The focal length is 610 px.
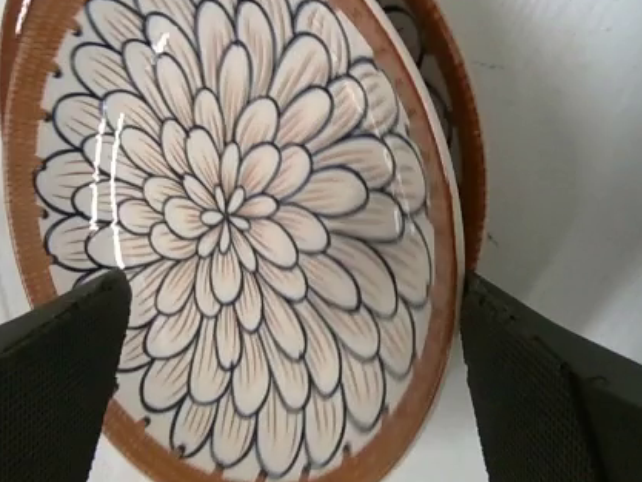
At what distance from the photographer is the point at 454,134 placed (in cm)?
16.8

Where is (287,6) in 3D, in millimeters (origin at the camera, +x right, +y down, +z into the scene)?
(-10, -69, 174)

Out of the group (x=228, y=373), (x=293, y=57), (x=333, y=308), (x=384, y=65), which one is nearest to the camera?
(x=384, y=65)

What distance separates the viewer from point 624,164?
0.181 meters

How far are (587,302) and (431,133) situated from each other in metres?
0.093

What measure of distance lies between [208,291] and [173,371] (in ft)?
0.115

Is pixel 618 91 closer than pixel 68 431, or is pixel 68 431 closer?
pixel 68 431

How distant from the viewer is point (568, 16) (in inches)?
6.86

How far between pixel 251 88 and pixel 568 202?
108mm

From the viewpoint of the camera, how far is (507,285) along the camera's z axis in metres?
0.212

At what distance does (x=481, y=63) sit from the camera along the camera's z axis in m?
0.190

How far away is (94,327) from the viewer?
0.416 ft

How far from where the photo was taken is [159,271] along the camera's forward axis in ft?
0.779

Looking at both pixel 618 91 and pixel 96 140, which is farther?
pixel 96 140

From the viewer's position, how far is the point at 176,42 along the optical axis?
201mm

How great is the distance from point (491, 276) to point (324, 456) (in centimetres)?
8.4

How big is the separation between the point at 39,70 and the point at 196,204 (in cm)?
7.9

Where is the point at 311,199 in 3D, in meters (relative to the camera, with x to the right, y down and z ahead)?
(-0.003, -0.014, 0.198)

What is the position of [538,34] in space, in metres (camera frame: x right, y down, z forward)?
(0.066, -0.062, 0.180)

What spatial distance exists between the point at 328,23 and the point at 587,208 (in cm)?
9.9

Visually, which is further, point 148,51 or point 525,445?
point 148,51

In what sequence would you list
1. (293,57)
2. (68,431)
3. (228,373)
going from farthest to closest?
(228,373), (293,57), (68,431)

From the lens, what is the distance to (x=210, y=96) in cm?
20.4
